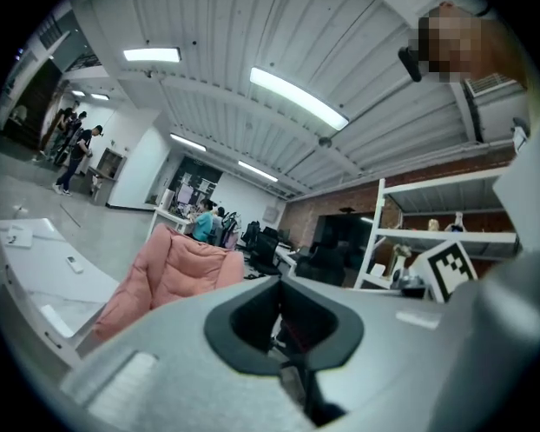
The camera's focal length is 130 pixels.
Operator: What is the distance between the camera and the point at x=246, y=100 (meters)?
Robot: 1.653 meters
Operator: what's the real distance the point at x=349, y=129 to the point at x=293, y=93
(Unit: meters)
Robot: 1.082 meters
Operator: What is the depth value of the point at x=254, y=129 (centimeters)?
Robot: 240.4 centimeters
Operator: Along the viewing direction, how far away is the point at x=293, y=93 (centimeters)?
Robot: 105.1 centimeters
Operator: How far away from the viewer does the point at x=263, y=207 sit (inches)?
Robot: 184.6 inches
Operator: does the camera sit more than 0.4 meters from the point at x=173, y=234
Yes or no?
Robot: yes
